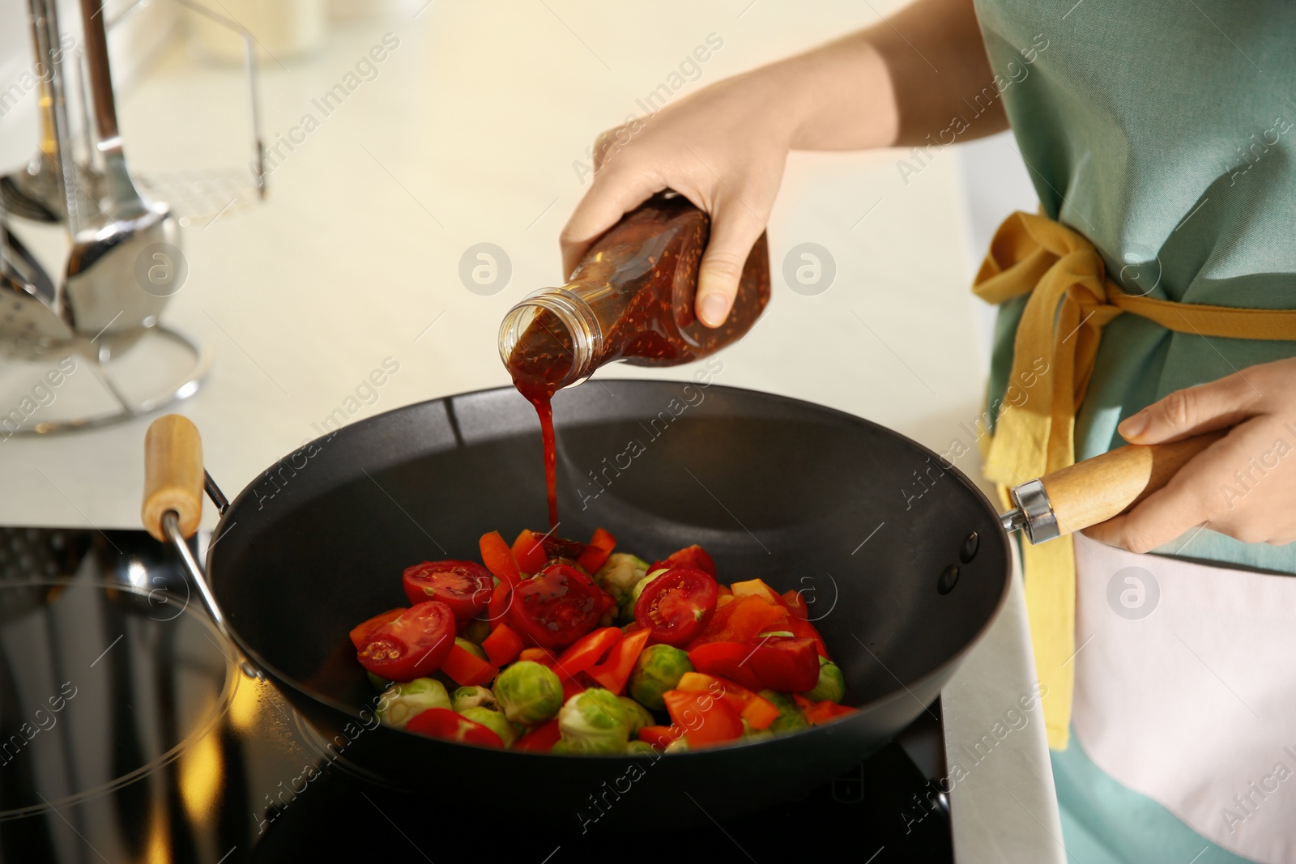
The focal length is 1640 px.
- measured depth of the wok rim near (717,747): 50.6cm.
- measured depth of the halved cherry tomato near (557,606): 63.0cm.
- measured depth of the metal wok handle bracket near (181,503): 59.4cm.
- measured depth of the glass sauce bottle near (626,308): 65.5cm.
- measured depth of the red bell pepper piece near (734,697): 59.4cm.
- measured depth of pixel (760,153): 72.9cm.
